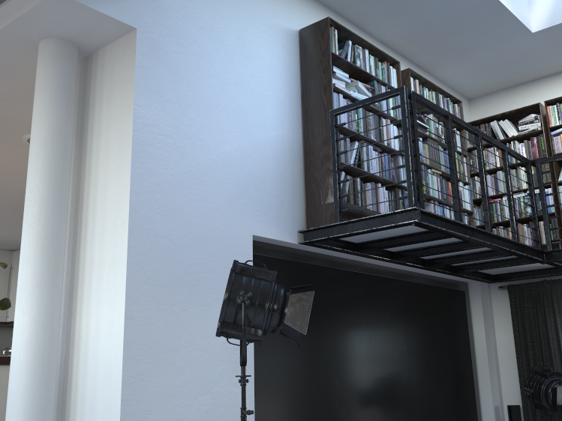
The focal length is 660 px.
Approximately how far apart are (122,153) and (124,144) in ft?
0.17

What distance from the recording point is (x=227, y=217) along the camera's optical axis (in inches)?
165

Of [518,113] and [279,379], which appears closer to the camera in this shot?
[279,379]

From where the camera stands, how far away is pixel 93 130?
400cm

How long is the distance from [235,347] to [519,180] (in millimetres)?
3952

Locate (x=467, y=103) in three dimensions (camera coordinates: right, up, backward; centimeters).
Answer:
(212, 122, -748)

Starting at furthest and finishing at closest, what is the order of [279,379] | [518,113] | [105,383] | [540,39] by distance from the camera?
1. [518,113]
2. [540,39]
3. [279,379]
4. [105,383]

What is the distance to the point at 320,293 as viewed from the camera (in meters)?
4.96

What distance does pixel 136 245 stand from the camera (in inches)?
142

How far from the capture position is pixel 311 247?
4815mm

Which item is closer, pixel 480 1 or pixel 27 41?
pixel 27 41

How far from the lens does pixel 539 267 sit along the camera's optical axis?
21.5 ft

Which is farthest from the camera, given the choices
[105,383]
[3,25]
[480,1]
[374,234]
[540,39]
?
[540,39]

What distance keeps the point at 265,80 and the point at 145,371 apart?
2.24m

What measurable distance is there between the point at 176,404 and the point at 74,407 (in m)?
0.54

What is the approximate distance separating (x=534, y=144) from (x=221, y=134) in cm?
380

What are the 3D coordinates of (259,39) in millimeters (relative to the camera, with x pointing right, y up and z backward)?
(-157, 1239, -4761)

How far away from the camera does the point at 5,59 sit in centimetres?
423

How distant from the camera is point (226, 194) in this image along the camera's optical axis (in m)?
4.21

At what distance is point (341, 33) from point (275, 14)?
22.6 inches

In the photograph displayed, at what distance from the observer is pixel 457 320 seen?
6548 millimetres

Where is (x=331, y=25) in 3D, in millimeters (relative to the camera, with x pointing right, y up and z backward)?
(390, 1433, -5093)
